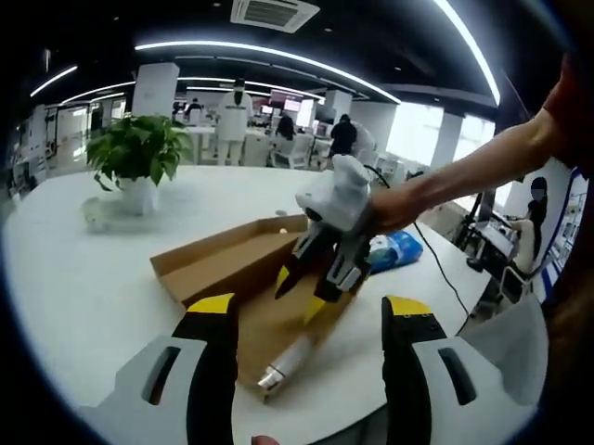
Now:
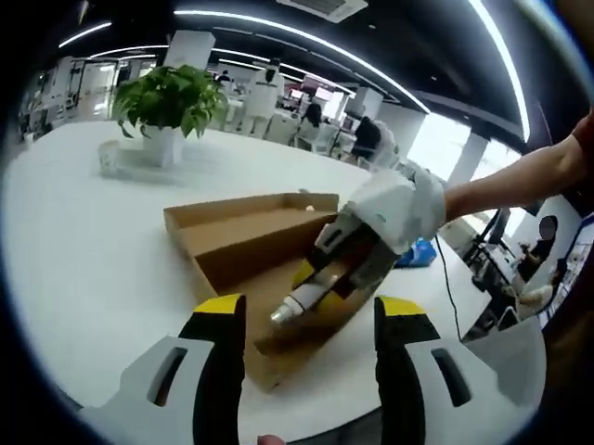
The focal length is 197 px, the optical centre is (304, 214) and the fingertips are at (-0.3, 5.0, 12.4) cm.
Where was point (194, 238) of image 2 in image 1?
[178, 282]
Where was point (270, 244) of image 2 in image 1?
[251, 273]
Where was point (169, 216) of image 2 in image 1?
[155, 264]
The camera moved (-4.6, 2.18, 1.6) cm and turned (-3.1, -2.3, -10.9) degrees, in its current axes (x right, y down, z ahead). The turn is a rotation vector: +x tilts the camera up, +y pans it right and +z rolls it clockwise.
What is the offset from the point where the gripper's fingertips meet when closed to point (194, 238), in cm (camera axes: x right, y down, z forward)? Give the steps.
Match in image 1: (178, 282)
Lens distortion: too large to triangulate
Depth ≈ 24.7 cm
Right of the camera ≈ -15.7 cm
Down from the camera ≈ 3.5 cm
Offset = (right, down, depth) - fingertips = (-15.7, 3.5, 24.7) - (-0.3, 5.0, 12.4) = (-15.4, -1.5, 12.3) cm
If I closed now, would that point be between the fingertips? no
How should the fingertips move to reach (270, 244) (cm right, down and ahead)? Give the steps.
Match in image 1: (251, 273)
Lens distortion: too large to triangulate
Depth ≈ 28.0 cm
Right of the camera ≈ -5.0 cm
Down from the camera ≈ 4.3 cm
Offset = (right, down, depth) - fingertips = (-5.0, 4.3, 28.0) - (-0.3, 5.0, 12.4) = (-4.7, -0.7, 15.6) cm
If I closed now, would that point be between the fingertips? no
